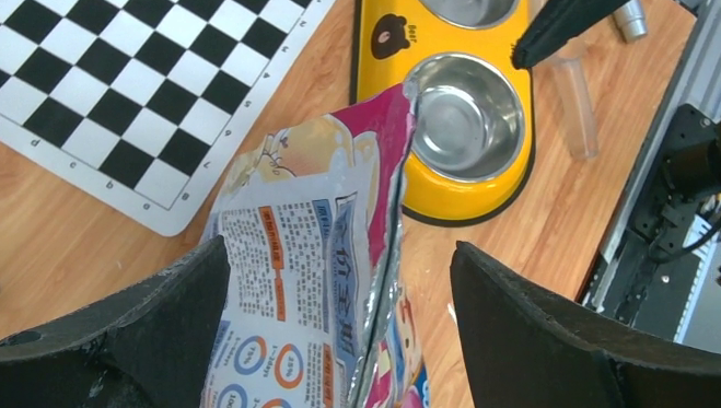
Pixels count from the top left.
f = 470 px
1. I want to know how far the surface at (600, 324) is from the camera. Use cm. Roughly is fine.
9 cm
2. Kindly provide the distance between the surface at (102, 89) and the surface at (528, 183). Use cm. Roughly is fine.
45 cm
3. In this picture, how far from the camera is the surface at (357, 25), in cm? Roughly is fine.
52 cm
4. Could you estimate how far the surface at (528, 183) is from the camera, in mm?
540 mm
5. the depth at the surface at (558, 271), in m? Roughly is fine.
0.53 m
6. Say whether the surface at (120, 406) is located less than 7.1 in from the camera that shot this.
yes
